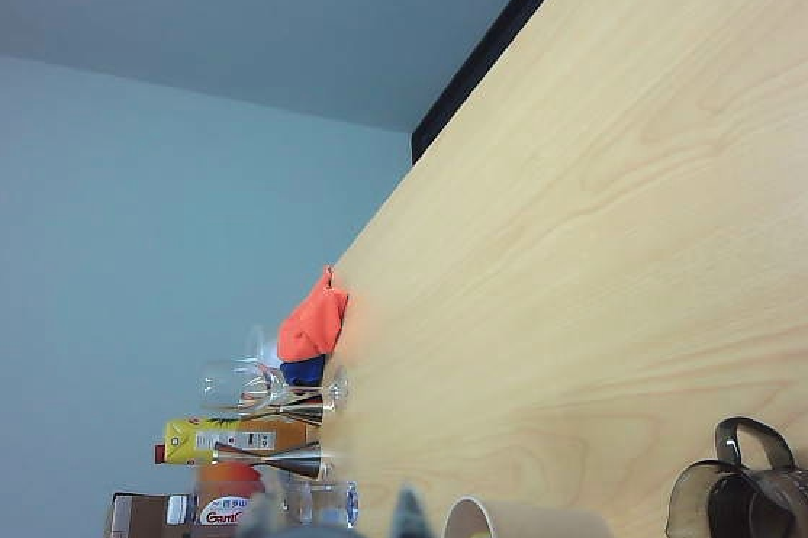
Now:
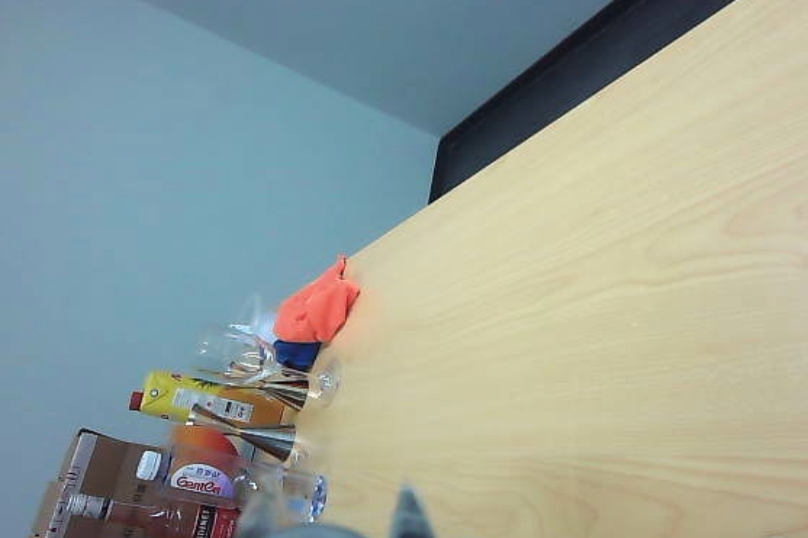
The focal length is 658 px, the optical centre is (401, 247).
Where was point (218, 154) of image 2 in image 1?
[197, 201]
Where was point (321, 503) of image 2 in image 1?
[355, 509]
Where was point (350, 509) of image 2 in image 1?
[380, 506]
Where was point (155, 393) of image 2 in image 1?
[176, 442]
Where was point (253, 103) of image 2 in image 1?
[220, 144]
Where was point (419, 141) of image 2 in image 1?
[391, 141]
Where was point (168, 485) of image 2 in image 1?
[199, 523]
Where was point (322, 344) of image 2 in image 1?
[326, 356]
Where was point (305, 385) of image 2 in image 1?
[319, 399]
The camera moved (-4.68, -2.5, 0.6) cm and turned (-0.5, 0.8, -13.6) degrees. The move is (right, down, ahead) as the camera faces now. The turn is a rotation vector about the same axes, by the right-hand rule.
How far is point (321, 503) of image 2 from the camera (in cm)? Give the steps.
Same point in image 1: (355, 509)
Lens distortion: small
Corrected for the turn = (355, 509) rotated by (0.5, -0.8, 13.6) degrees = (286, 484)
Parallax in x = 286 - 321 = -35 px
Pixels from centre = 286 - 401 = -115 px
Depth = (focal length * move right - pixels from centre * move ahead) / parallax = (658 * (-4.68) - (-115) * 0.6) / (-35) = (-3079.44 - (-69)) / (-35) = -3010.44 / (-35) = 86.0 cm
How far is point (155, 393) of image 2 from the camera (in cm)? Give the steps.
Same point in image 1: (176, 442)
Lens distortion: small
Corrected for the turn = (176, 442) rotated by (0.5, -0.8, 13.6) degrees = (127, 377)
Parallax in x = 127 - 155 = -28 px
Pixels from centre = 127 - 401 = -274 px
Depth = (focal length * move right - pixels from centre * move ahead) / parallax = (658 * (-4.68) - (-274) * 0.6) / (-28) = (-3079.44 - (-164.4)) / (-28) = -2915.04 / (-28) = 104.1 cm
